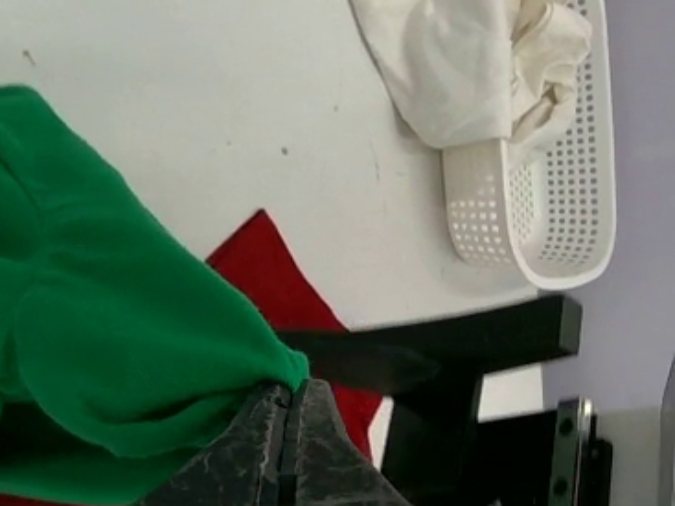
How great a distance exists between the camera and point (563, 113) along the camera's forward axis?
76.4 centimetres

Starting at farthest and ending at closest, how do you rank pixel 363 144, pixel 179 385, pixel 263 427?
pixel 363 144 > pixel 179 385 > pixel 263 427

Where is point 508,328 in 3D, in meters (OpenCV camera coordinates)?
(0.056, 0.025, 0.238)

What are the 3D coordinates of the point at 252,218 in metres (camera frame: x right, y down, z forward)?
(-0.064, -0.025, 0.548)

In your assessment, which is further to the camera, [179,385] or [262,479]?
[179,385]

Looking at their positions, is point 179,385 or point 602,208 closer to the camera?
point 179,385

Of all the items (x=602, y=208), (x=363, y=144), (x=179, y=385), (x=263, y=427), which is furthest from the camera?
(x=602, y=208)

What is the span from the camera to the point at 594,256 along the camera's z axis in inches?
31.40

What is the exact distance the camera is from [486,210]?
674 mm

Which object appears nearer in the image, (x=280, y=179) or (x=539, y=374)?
(x=280, y=179)

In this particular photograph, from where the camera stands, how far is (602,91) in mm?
814

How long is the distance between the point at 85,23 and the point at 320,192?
226 millimetres

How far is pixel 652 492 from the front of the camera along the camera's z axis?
0.204 meters

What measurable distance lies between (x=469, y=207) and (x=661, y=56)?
1.029ft

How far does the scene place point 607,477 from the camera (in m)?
0.219

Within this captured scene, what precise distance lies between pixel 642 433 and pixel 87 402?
0.525 ft

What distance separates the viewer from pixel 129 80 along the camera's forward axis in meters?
0.480

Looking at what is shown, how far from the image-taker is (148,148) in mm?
487

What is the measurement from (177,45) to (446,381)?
343 mm

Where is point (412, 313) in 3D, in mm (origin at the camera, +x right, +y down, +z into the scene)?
(72, 59, 689)

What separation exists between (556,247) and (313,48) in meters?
0.386

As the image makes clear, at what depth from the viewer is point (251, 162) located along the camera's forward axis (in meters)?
0.553

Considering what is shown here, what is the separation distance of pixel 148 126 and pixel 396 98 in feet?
0.877
